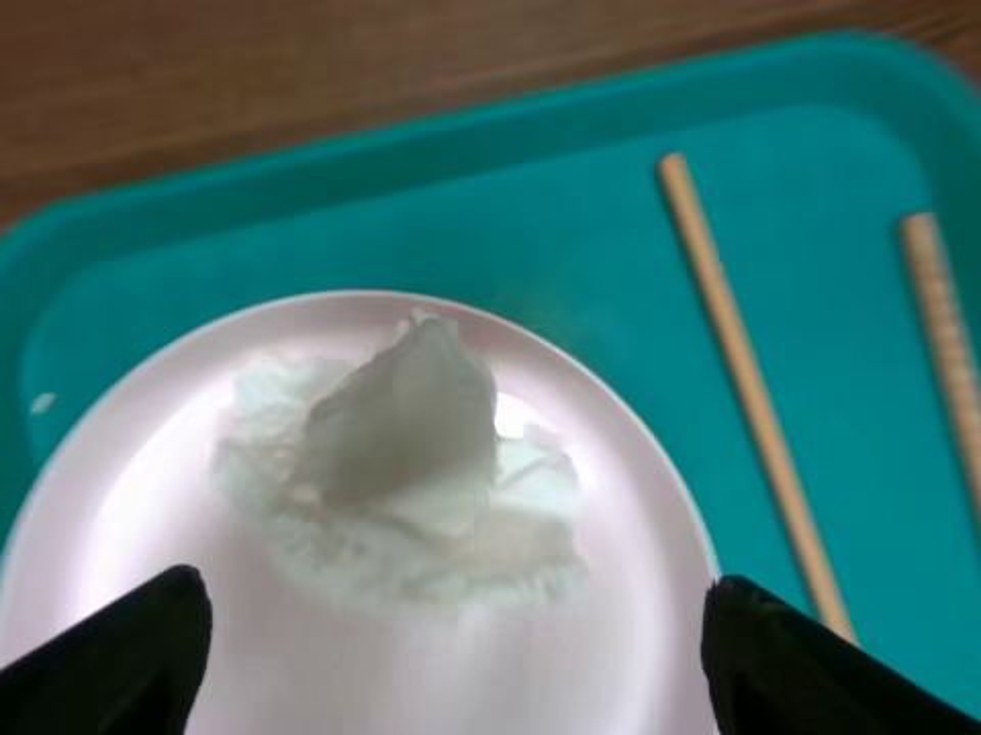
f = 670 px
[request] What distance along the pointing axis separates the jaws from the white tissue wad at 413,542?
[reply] 7 cm
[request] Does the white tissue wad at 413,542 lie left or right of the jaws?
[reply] Left
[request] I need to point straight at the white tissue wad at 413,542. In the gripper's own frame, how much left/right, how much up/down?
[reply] Left: 1 cm; down: 5 cm
